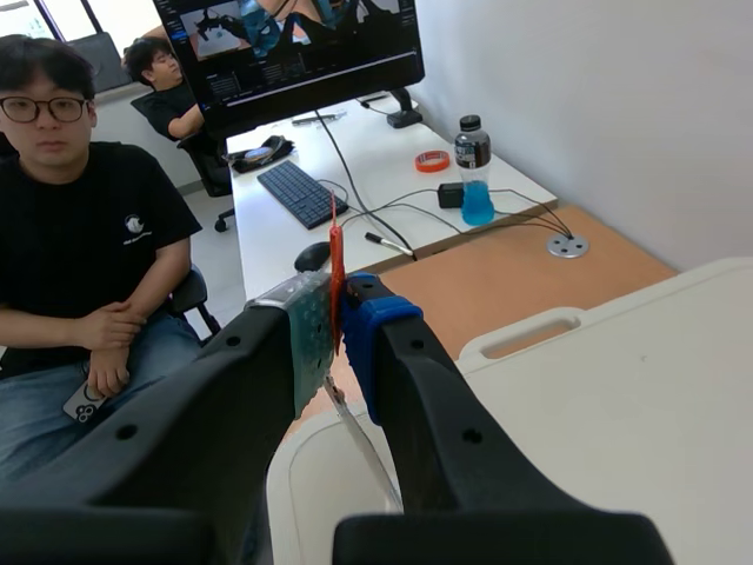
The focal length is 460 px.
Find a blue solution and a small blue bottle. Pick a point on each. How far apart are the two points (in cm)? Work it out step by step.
Blue solution: pixel (477, 208), depth ≈ 96.9 cm
Small blue bottle: pixel (472, 144), depth ≈ 86.5 cm
Offset across the image ≈ 11.0 cm
Depth offset = 96.9 - 86.5 = 10.4 cm
Total distance = √(offset across the image² + depth offset²) = √(11.0² + 10.4²) = 15.1 cm
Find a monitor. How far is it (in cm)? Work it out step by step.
Location: (262, 61)
Opposite edges: (182, 68), (422, 68)
Apparent size = 422 - 182 = 240 px
Real size ≈ 61.7 cm
Depth = focal length × real size / apparent size = 460 × 61.7 / 240 = 118.3 cm
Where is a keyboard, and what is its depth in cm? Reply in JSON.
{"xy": [299, 193], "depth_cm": 123.1}
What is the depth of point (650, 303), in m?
0.443
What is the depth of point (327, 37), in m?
1.158
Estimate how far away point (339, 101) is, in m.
1.256
